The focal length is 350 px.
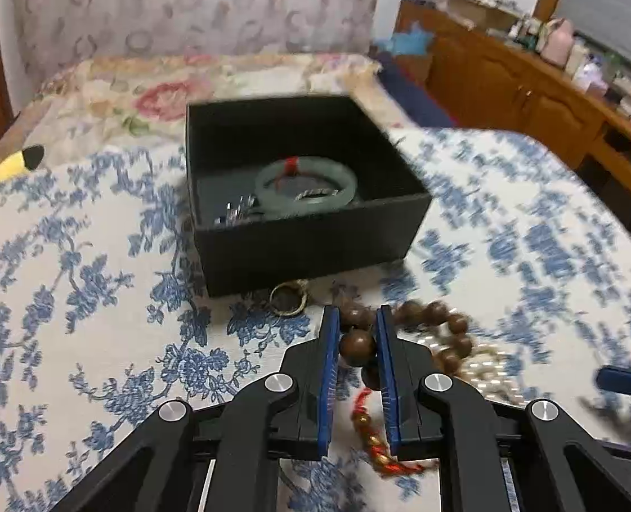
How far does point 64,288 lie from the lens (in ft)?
0.580

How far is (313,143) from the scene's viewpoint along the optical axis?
0.270 m

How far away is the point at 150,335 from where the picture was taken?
170mm

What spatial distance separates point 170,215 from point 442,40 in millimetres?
1880

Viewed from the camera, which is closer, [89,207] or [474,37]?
[89,207]

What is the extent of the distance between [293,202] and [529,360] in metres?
0.182

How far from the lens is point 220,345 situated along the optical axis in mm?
173

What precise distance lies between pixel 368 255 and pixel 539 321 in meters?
0.129

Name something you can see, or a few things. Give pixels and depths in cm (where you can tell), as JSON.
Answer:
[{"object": "black box", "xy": [303, 236], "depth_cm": 17.0}, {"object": "green bangle", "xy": [305, 185]}, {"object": "brass ring", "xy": [289, 297]}]

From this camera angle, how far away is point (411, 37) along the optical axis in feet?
5.092

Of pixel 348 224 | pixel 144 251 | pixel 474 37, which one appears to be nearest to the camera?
pixel 348 224

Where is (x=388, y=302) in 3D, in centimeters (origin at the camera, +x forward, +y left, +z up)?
(20.1, -4.3, -2.8)

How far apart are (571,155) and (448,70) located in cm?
84.5

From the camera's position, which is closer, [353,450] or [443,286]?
[353,450]

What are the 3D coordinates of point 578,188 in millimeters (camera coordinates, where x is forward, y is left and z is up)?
(327, -319, 78)

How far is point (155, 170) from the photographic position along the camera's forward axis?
0.255 meters

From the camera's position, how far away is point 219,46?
167.7 centimetres

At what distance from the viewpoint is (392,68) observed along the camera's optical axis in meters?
1.235
